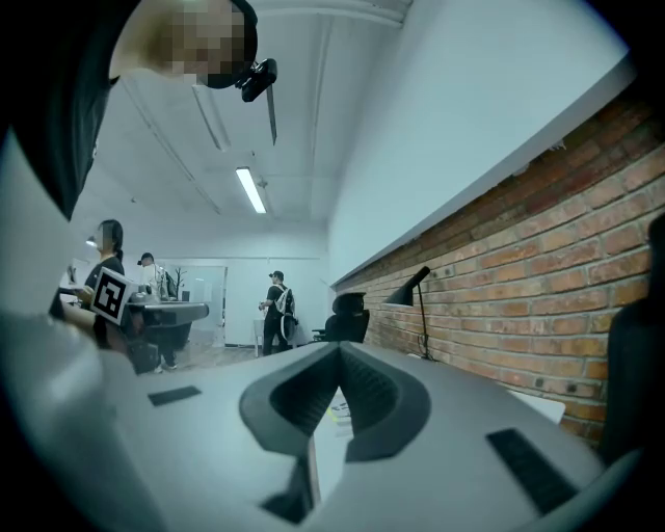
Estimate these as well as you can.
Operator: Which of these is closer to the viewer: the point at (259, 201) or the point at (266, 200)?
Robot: The point at (259, 201).
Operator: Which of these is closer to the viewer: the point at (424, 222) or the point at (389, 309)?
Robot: The point at (424, 222).
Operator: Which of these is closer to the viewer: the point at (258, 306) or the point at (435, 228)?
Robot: The point at (435, 228).
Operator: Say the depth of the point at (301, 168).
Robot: 2.54 metres.
